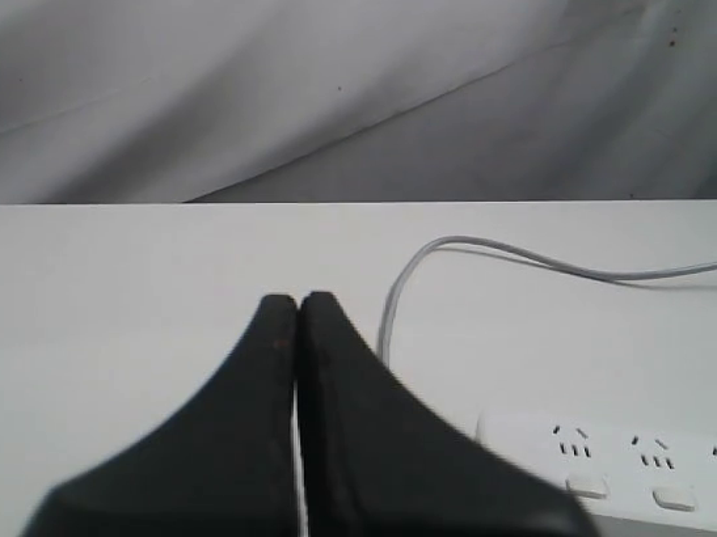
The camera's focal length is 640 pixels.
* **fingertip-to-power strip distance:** 297 mm
